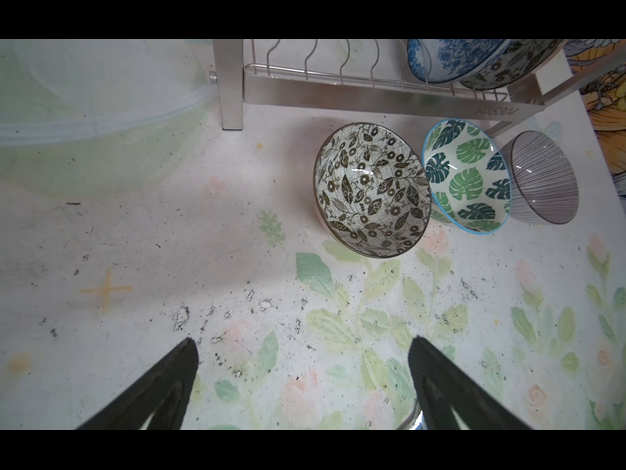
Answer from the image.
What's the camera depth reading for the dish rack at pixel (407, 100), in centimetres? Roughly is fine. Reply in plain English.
The dish rack at pixel (407, 100) sits about 22 cm away.
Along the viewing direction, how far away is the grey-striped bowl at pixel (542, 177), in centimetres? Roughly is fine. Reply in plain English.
Estimated at 30 cm.
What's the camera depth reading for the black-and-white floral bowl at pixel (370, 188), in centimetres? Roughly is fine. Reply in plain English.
It's about 25 cm away.
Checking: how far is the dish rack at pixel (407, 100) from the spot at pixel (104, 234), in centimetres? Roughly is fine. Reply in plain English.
30 cm
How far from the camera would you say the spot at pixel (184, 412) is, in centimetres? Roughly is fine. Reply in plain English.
Approximately 8 cm.
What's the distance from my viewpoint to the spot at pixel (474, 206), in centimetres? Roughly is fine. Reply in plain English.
Maybe 27 cm.
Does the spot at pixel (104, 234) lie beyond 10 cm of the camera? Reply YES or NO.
YES
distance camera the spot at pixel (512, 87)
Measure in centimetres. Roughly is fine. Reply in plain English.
30 cm from the camera.
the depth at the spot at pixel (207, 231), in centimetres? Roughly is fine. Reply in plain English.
That's 20 cm.
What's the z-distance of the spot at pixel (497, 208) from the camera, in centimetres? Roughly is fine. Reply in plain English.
25 cm, roughly.
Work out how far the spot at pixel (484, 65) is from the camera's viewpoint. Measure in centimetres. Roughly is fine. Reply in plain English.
The depth is 22 cm.
